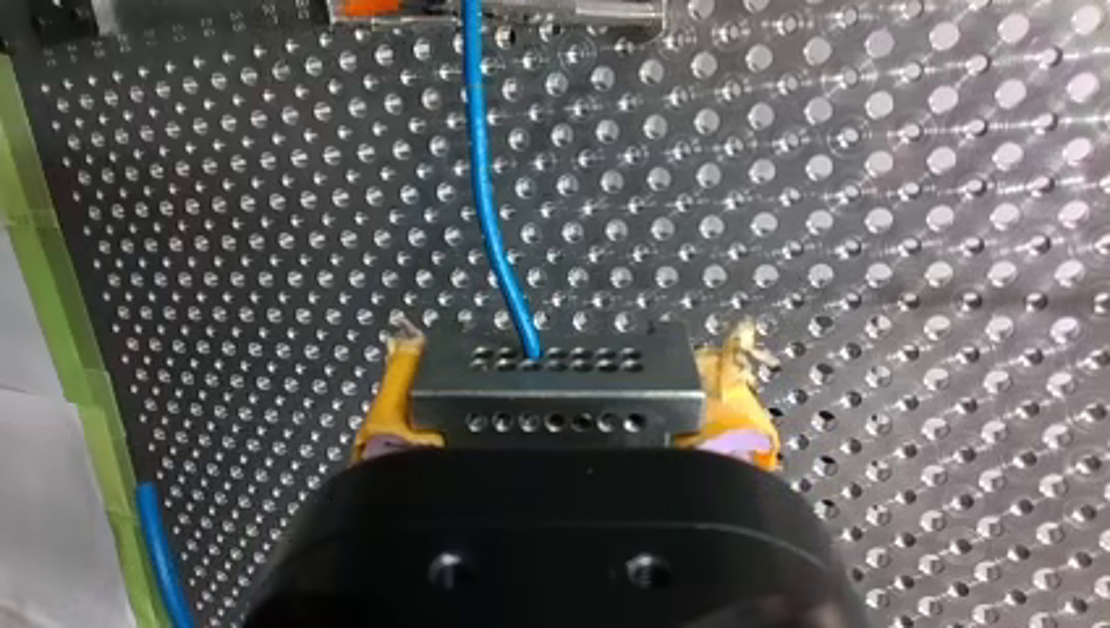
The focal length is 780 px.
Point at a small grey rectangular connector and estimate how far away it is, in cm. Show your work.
Position in the image: (606, 393)
Edge pixels: (414, 385), (700, 385)
Size in the image = 700 - 414 = 286 px
Real size ≈ 4.2 cm
Distance from the camera = focal length × real size / size in the image = 780 × 4.2 / 286 = 11.5 cm
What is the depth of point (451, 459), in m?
0.09
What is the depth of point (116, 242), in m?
0.46
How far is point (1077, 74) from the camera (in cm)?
24.6
